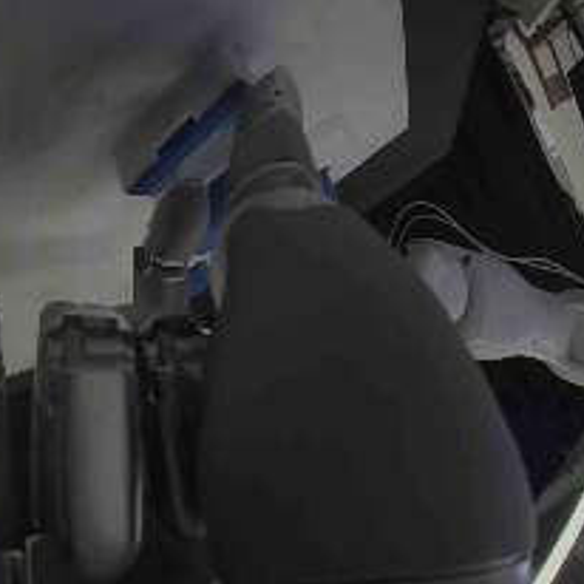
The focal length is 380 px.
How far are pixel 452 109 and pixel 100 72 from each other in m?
0.419

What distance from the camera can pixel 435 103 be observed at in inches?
13.63

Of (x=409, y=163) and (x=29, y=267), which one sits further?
(x=409, y=163)

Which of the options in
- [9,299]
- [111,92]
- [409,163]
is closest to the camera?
[111,92]

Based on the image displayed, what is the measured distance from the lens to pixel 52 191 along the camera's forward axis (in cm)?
11.9

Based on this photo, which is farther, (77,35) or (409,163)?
(409,163)

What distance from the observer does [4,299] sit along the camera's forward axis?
157 millimetres

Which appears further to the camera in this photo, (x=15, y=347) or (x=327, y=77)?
(x=15, y=347)

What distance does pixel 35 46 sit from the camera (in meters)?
0.069

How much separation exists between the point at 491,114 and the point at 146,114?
170.8 centimetres

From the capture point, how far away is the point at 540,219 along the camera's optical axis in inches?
55.88

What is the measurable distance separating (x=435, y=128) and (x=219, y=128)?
1.307 feet

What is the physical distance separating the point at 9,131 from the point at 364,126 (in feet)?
0.791

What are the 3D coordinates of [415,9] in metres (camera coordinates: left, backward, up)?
(-0.065, -0.166, 0.109)

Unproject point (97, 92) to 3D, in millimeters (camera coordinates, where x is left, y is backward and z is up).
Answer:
(56, -96, 48)

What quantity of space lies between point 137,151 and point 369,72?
134mm

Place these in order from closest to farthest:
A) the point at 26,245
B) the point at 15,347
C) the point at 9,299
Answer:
the point at 26,245, the point at 9,299, the point at 15,347

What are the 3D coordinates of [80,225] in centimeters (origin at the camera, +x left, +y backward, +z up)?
(9.5, -15.3, 2.4)

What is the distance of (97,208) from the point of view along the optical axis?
15.1cm

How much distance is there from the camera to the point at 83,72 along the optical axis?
3.40 inches

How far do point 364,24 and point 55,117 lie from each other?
5.14 inches

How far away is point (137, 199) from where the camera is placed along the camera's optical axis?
0.560 ft

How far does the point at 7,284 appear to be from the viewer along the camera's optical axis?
147mm
